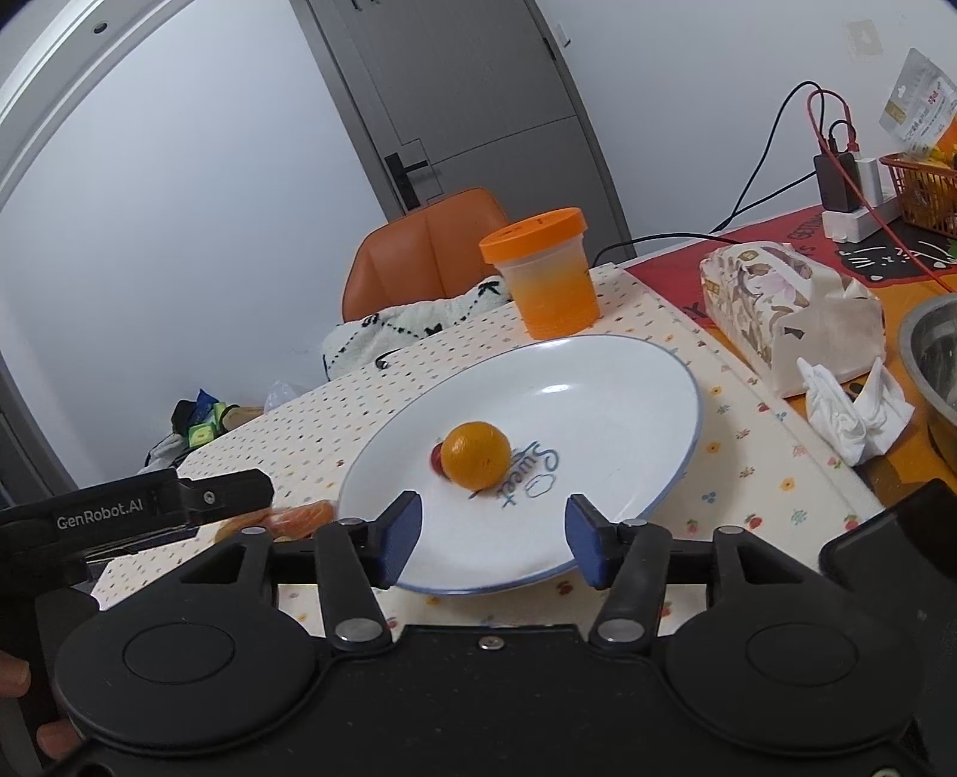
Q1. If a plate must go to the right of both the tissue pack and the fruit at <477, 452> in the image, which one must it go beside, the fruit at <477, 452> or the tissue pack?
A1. the tissue pack

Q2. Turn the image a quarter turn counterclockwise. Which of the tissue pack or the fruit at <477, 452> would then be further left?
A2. the tissue pack

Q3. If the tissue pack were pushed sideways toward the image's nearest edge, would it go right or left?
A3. right

